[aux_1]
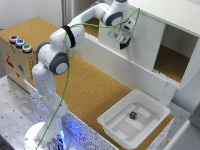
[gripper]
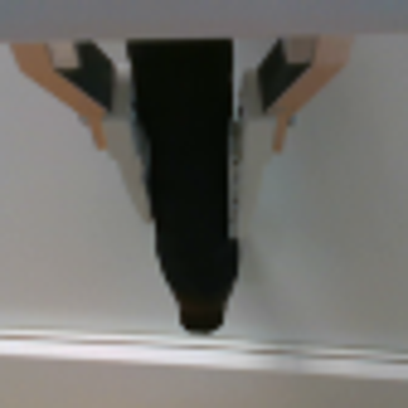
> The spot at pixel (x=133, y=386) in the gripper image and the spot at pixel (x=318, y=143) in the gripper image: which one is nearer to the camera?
spot at pixel (x=318, y=143) in the gripper image
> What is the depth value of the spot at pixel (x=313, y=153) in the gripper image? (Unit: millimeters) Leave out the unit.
293
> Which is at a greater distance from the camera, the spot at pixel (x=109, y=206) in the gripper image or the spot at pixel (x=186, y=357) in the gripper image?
spot at pixel (x=186, y=357) in the gripper image
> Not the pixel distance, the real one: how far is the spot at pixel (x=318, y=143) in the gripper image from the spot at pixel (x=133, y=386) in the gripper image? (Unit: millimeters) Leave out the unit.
211
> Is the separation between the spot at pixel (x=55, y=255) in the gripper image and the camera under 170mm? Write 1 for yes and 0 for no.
0
